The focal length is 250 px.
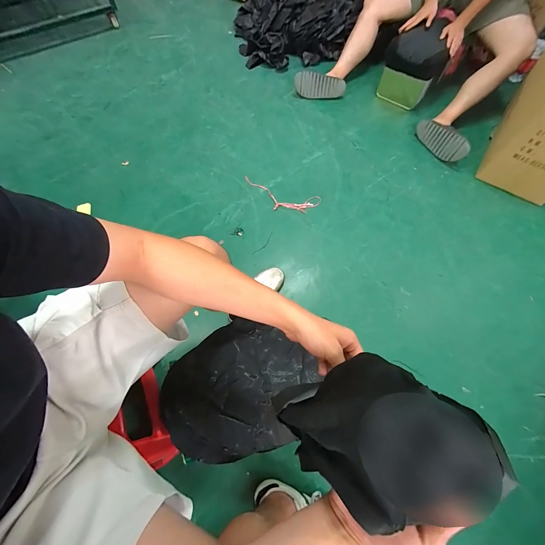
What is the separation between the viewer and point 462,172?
118.3 cm

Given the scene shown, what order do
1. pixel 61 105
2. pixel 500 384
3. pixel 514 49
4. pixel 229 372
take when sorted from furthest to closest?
pixel 61 105 → pixel 514 49 → pixel 500 384 → pixel 229 372

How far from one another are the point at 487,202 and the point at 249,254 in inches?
42.43

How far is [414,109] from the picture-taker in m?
1.373

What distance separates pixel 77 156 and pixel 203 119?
69.5cm

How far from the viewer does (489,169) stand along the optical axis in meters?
1.111

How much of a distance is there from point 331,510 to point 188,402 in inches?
15.79

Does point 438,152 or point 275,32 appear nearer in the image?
point 438,152

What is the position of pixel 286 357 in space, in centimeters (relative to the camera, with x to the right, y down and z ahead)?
(3.5, 21.1, 62.1)

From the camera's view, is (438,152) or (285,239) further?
(438,152)

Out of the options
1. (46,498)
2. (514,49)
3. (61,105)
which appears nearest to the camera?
(46,498)

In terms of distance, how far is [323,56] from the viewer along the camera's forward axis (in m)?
1.542

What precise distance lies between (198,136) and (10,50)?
1.332 m

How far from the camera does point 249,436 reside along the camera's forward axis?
0.556 metres

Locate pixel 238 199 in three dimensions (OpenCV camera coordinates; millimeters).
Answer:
(-155, -332, 1135)

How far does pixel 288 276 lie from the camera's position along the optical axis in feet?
3.255

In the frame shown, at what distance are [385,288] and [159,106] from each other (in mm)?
1503

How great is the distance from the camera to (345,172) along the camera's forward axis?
1172mm

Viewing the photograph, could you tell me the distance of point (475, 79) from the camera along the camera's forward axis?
3.973 feet

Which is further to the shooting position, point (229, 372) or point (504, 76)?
point (504, 76)

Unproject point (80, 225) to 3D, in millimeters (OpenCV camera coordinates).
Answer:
(-212, -51, 276)

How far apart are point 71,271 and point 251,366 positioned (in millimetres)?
445

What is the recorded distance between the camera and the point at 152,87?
1527 millimetres
